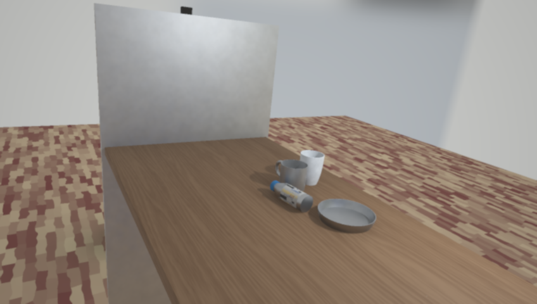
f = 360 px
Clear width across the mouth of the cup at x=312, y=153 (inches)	2.7 inches
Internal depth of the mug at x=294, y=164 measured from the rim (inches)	2.7 inches
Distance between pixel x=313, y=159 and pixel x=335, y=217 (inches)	8.3 inches
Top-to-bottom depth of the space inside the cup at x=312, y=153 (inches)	3.5 inches
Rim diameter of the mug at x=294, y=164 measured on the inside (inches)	3.0 inches
